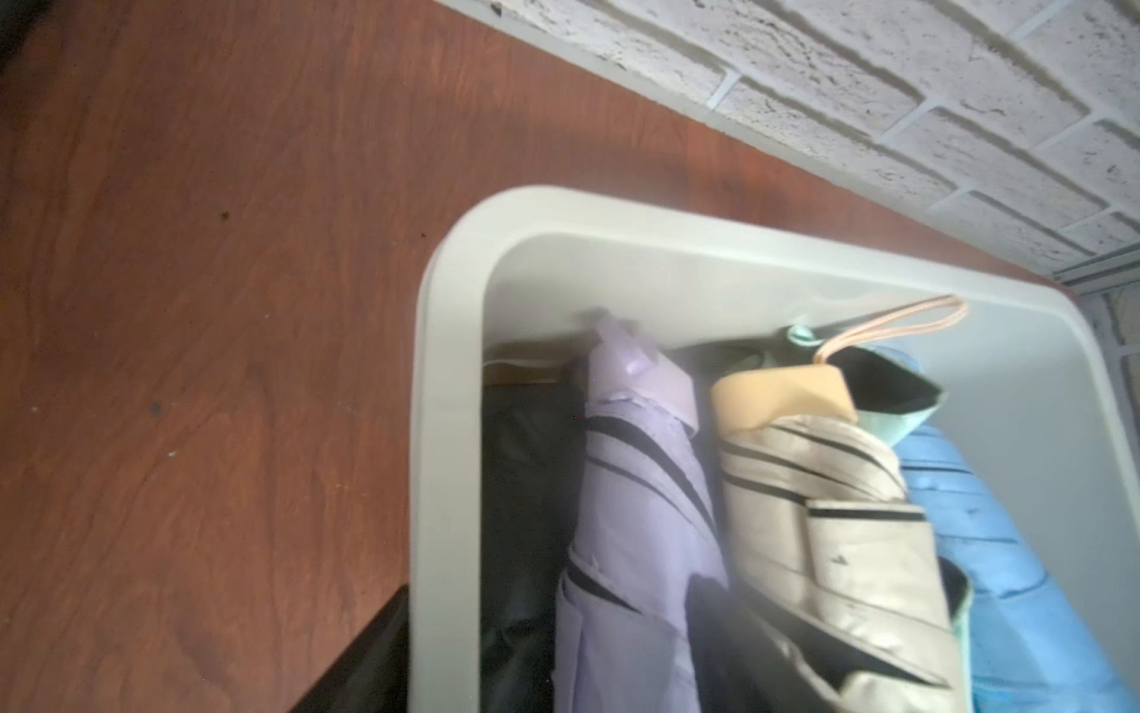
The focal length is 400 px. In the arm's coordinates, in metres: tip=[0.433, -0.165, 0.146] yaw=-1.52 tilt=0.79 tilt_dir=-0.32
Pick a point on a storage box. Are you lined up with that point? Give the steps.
Storage box: pixel (444, 432)
Where the gripper would land, going straight down: (480, 529)
Error right in the image ≈ -0.030 m
Error up in the image ≈ 0.033 m
Image right, in the arm's axes = (cos(yaw), sin(yaw)) = (cos(-1.52), sin(-1.52)) = (0.051, -0.999)
Image up, in the arm's axes = (-sin(yaw), cos(yaw)) = (0.999, 0.051)
Move = error right × image right + error up × image up = -0.030 × (0.051, -0.999) + 0.033 × (0.999, 0.051) = (0.031, 0.032) m
New position = tip + move = (0.433, -0.165) + (0.031, 0.032) = (0.464, -0.133) m
Distance to move = √(0.031² + 0.032²) = 0.045 m
Lined up (within 0.02 m)? 0.045 ≥ 0.02, so no
